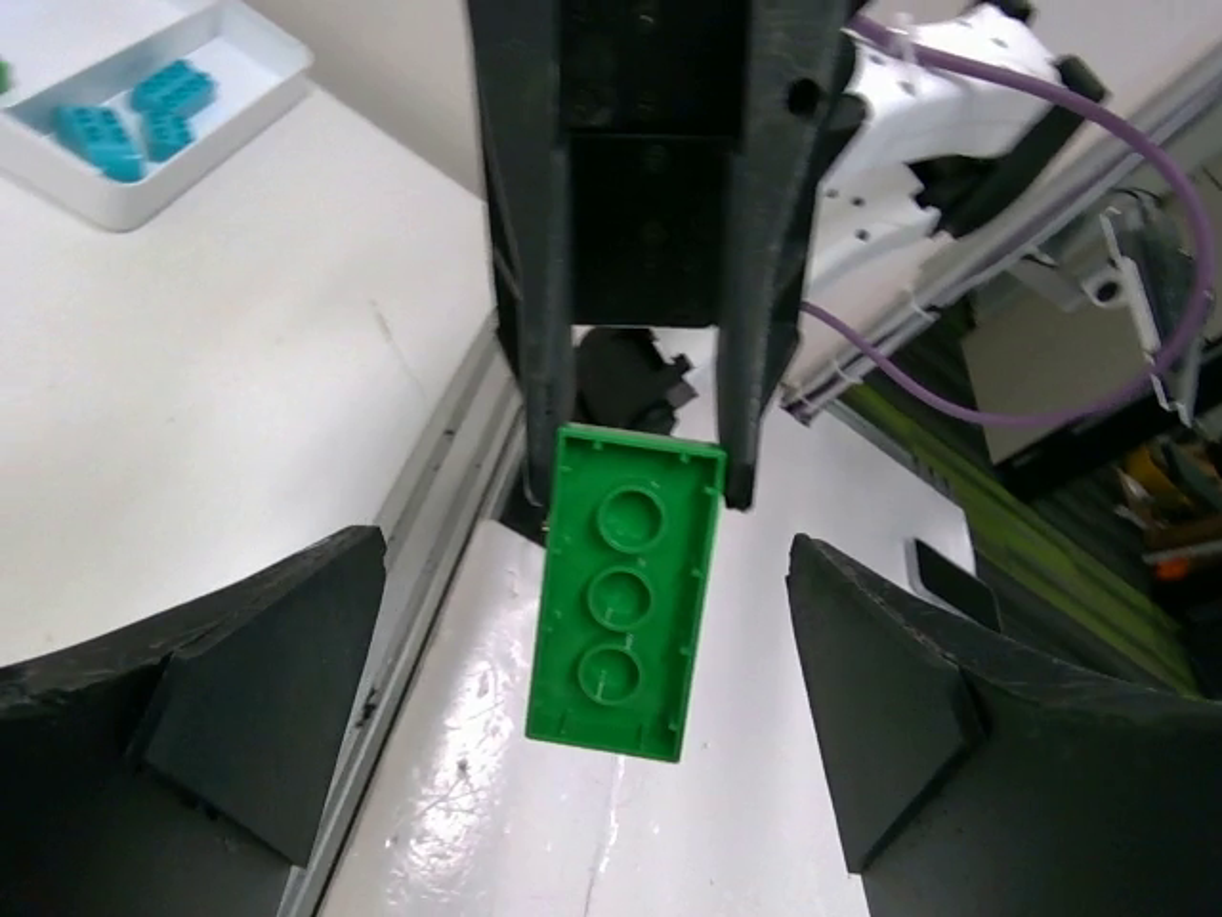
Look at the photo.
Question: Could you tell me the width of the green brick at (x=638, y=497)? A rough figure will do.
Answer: I'd estimate 3 cm.

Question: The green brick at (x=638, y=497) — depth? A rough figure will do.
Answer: It's about 14 cm away.

